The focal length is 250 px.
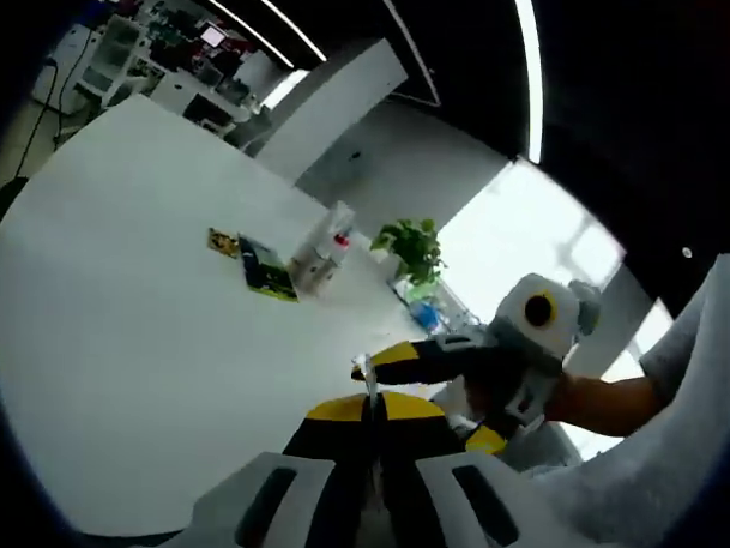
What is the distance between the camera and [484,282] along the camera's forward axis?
7.738ft

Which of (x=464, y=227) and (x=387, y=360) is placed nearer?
(x=387, y=360)

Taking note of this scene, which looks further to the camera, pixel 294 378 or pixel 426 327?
pixel 426 327

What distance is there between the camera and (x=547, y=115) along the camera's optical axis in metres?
1.69

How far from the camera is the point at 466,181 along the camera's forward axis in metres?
2.65

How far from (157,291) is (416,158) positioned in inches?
128.44

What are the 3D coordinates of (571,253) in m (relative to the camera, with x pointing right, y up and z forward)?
(2.120, 0.220, 1.981)

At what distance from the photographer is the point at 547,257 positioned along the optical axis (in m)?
2.10

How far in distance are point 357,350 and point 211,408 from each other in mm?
346

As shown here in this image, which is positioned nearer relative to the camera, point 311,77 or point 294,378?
point 294,378

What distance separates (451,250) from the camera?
8.469ft

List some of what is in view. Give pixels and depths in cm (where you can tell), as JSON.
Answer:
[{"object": "smaller yellow packet", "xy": [221, 241], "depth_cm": 40.3}, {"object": "potted green plant", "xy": [411, 251], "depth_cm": 123.5}, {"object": "red cap", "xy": [341, 241], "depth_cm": 52.5}, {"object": "white table", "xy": [131, 301]}]

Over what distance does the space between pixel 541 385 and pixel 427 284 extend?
1.22m

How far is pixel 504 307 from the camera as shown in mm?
177

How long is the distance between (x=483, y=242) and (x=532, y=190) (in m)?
0.90

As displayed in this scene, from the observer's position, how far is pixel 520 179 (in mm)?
2366

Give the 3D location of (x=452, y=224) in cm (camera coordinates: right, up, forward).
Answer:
(95.1, 53.9, 262.5)

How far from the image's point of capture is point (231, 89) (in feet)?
7.93
